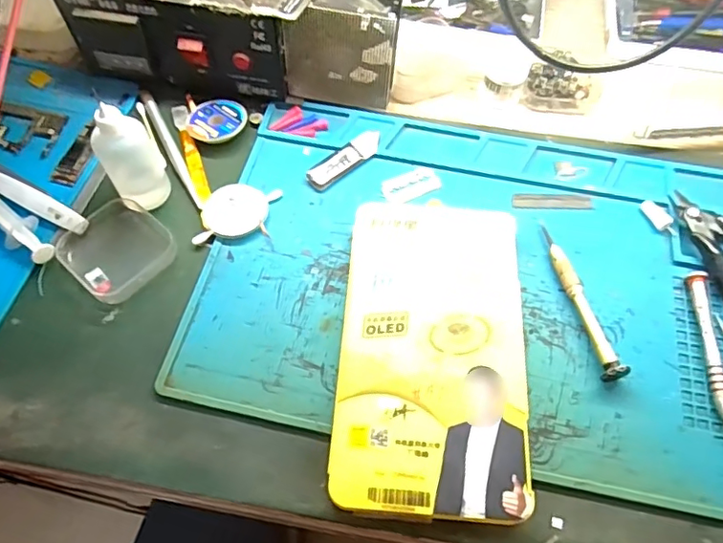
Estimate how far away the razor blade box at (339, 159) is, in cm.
40.4
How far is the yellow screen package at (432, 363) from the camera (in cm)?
32.9
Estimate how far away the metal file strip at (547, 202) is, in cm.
39.7
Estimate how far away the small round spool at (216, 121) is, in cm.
41.9
